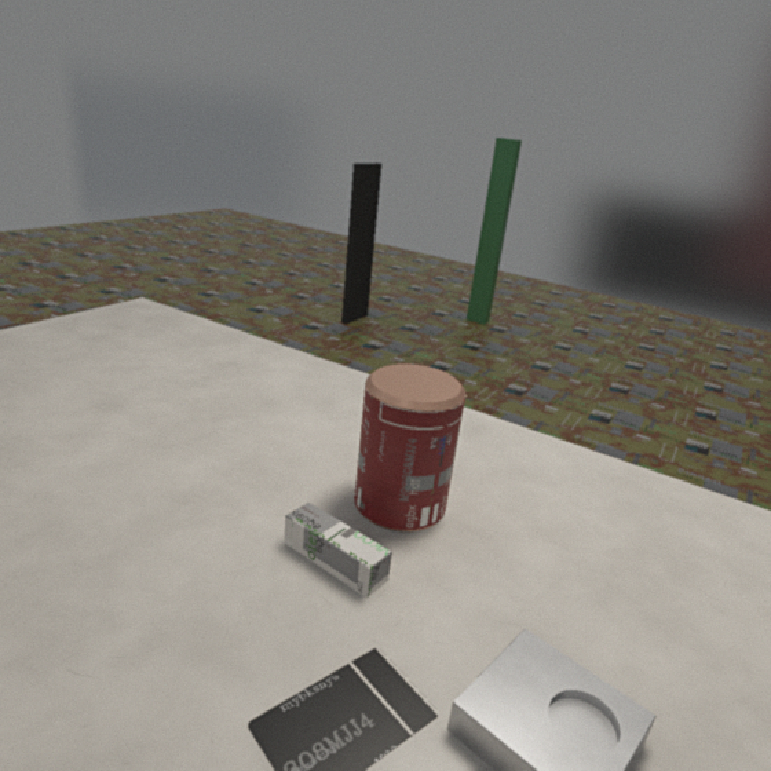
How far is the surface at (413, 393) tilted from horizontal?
0°
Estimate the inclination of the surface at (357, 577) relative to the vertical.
0°
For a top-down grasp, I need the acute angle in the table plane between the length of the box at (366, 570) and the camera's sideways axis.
38°
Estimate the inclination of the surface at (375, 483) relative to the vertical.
0°
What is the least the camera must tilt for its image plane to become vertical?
24°
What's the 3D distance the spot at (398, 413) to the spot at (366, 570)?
4 inches
